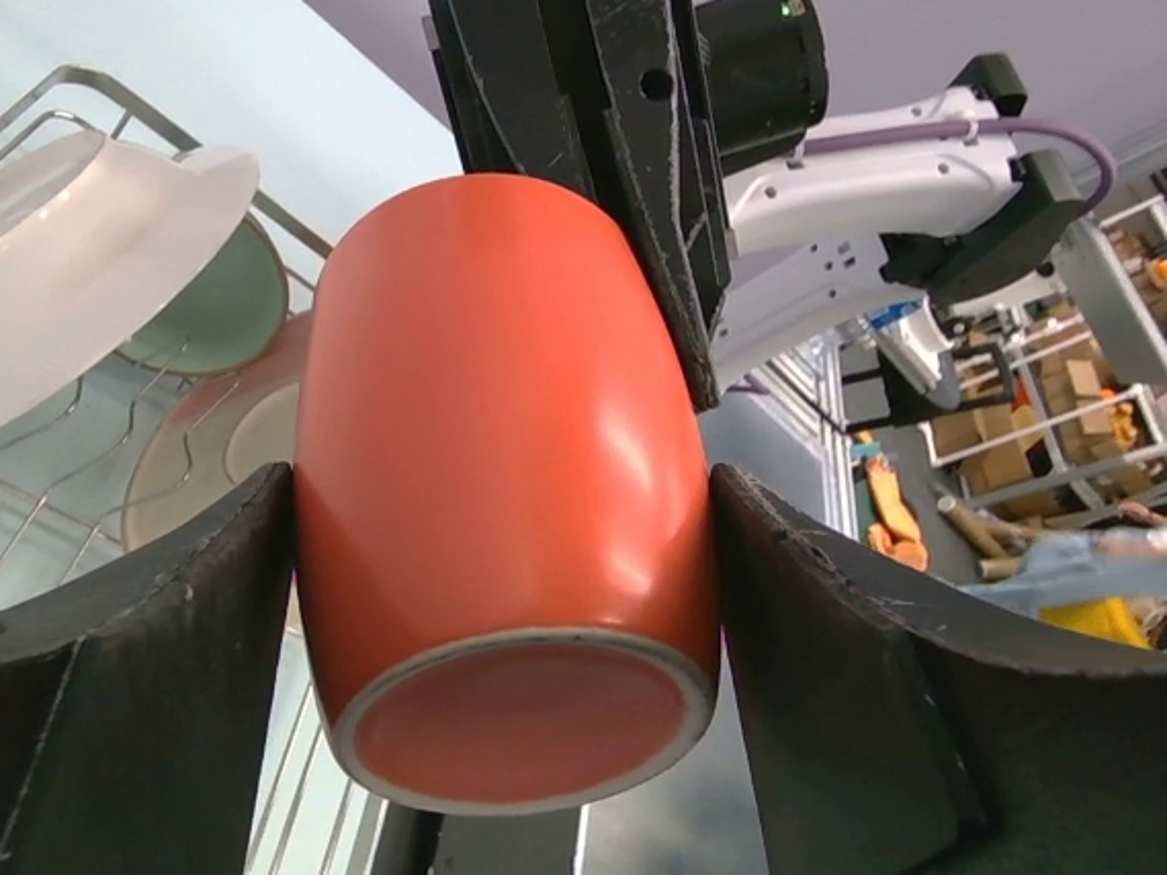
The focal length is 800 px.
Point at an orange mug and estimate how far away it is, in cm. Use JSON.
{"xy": [508, 578], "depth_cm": 10.5}
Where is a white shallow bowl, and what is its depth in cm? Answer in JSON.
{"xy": [50, 261], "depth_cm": 30.3}
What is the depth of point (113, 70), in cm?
56.5
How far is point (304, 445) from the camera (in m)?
0.14
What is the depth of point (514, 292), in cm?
13.6
